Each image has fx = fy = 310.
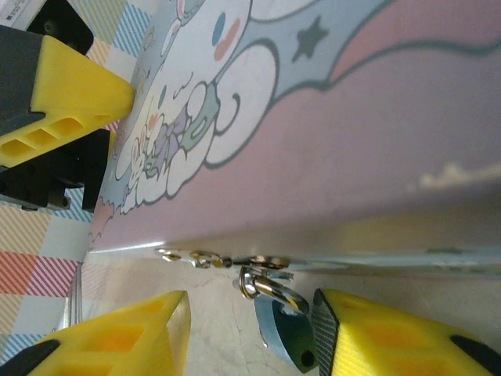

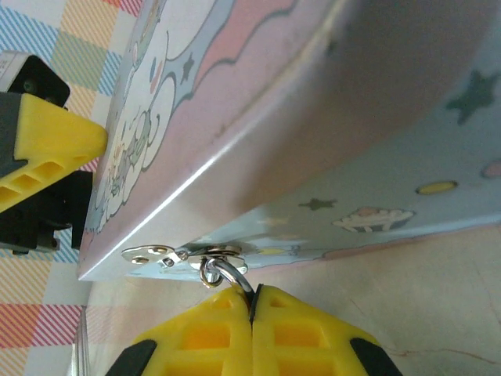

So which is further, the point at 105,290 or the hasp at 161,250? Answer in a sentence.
In this photo, of the point at 105,290 and the hasp at 161,250, the more distant one is the point at 105,290.
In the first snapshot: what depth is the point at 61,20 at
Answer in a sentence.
Relative to the camera, the point at 61,20 sits at a depth of 192 mm.
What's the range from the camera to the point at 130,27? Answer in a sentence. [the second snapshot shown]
From the lens, the point at 130,27 is about 630 mm away.
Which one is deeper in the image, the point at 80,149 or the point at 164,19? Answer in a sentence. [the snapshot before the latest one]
Of the point at 164,19 and the point at 80,149, the one sitting further away is the point at 80,149.
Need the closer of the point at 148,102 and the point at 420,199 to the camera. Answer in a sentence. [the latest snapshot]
Between the point at 420,199 and the point at 148,102, the nearer to the camera turns out to be the point at 420,199.
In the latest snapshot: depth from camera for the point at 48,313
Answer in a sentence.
The z-distance from the camera to the point at 48,313 is 609 mm.
